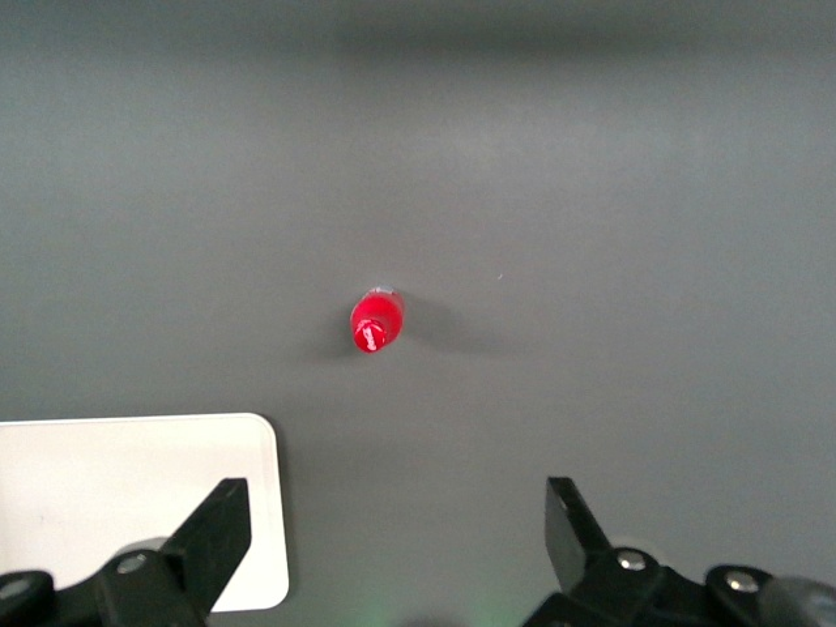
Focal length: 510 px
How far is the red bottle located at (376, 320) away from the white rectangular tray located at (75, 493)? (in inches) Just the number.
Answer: 19
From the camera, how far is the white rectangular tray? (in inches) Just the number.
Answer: 25
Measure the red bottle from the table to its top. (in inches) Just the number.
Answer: 6
